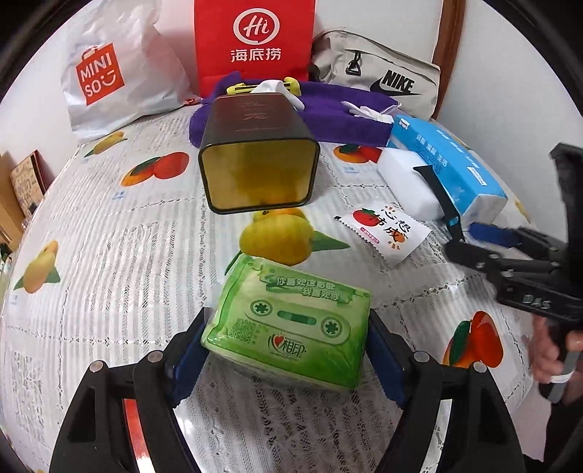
**Question:** quick check: the worktop at (x=109, y=262) or the green tissue pack at (x=292, y=320) closer to cam?
**Answer:** The green tissue pack.

**Question:** quick check: pixel (x=209, y=380) or pixel (x=285, y=226) closer to cam?
**Answer:** Pixel (x=209, y=380).

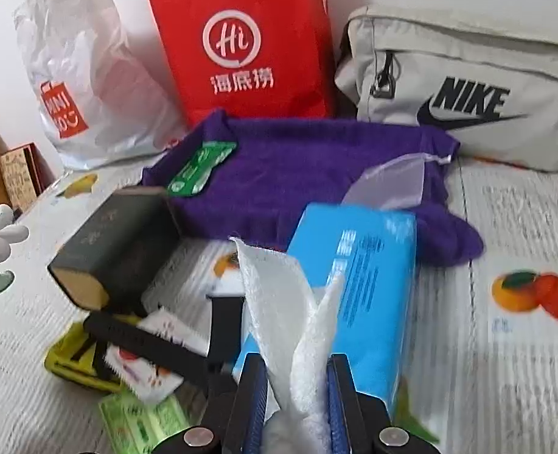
**Question:** quick check: pixel (x=107, y=113) or pixel (x=95, y=398) closer to cam?
**Answer:** Pixel (x=95, y=398).

**Question:** quick check: the crumpled white tissue at (x=289, y=337) or the yellow pouch at (x=76, y=361) closer to cam?
**Answer:** The crumpled white tissue.

